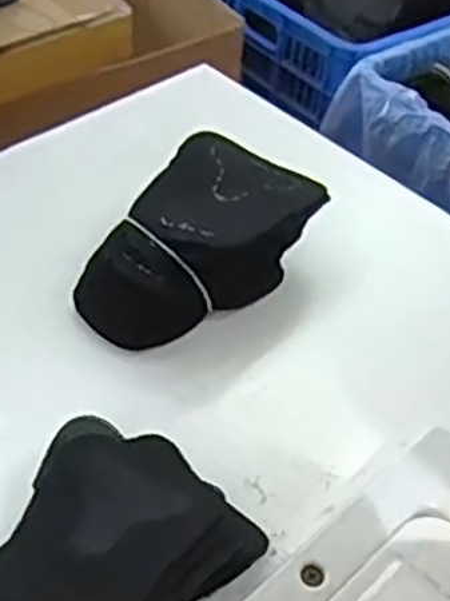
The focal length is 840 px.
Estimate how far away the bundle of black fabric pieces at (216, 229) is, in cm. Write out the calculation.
Edge pixels: (269, 160), (121, 349)
Actual size ≈ 16.0 cm
Apparent size = √((269 - 121)² + (349 - 160)²) = 240 px
Depth = focal length × actual size / apparent size = 840 × 16.0 / 240 = 56.0 cm
